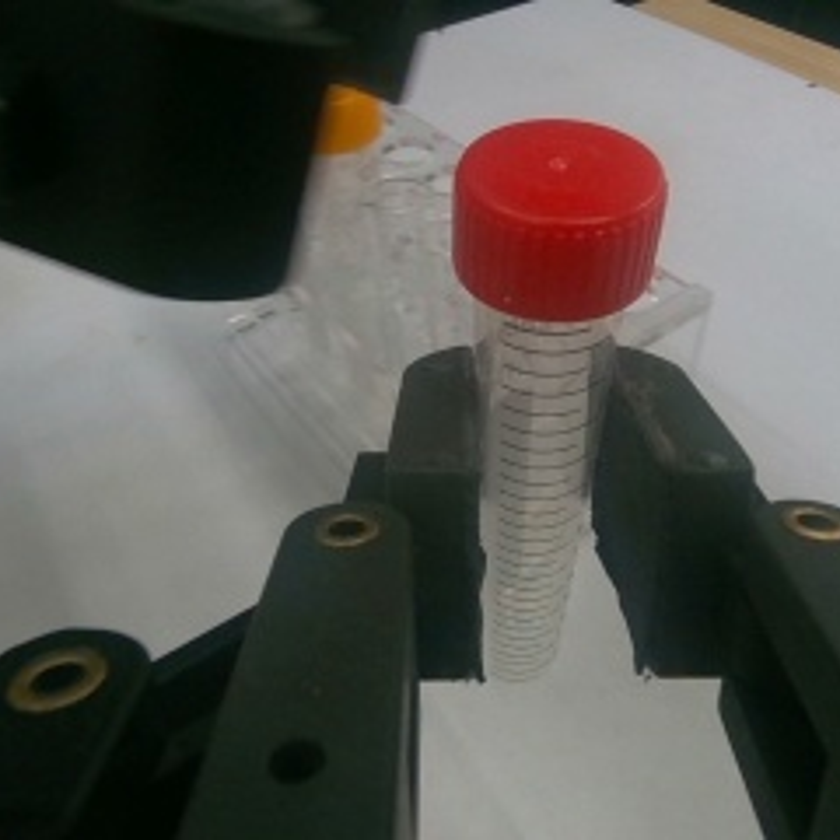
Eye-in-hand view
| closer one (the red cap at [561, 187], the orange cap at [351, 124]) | The red cap. |
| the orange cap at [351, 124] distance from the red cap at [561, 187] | 0.109 metres. |
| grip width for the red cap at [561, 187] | 0.018 metres. |
